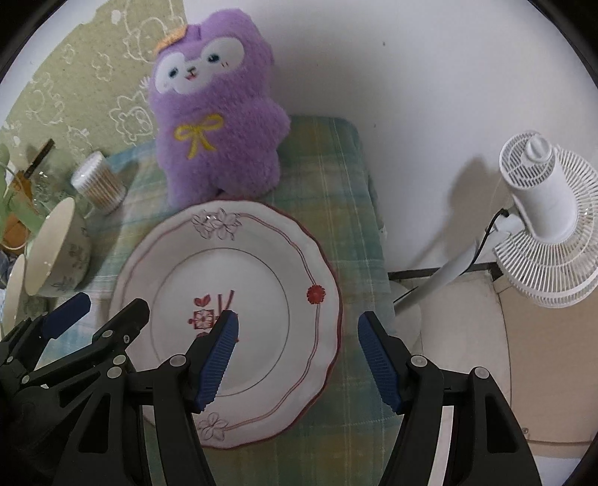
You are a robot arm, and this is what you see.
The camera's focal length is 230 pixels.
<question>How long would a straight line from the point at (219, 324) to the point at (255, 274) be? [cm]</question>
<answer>Close to 7.0 cm.</answer>
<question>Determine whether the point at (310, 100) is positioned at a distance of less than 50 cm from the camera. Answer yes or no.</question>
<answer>yes</answer>
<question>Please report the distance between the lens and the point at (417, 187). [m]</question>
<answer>The point at (417, 187) sits about 0.406 m away.</answer>
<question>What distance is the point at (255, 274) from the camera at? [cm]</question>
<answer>16.7 cm or so.</answer>
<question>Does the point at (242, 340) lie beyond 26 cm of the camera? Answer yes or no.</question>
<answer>no</answer>
